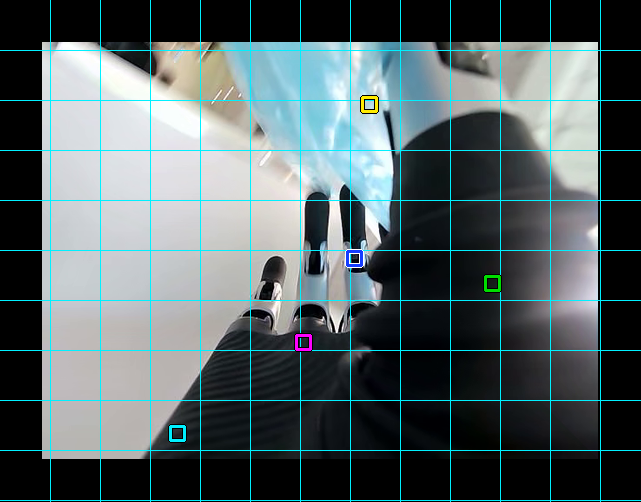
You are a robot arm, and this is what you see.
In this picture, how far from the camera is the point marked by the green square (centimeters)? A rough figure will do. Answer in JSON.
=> {"answer_cm": 5}
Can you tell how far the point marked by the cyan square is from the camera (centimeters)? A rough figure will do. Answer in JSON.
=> {"answer_cm": 6}
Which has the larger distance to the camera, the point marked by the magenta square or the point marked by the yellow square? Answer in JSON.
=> {"answer": "point marked by the yellow square"}
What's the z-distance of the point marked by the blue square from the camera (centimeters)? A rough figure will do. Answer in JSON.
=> {"answer_cm": 14}
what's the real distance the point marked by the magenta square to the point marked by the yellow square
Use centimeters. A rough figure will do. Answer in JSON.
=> {"answer_cm": 12}
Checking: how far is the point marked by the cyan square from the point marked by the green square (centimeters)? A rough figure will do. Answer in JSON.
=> {"answer_cm": 7}
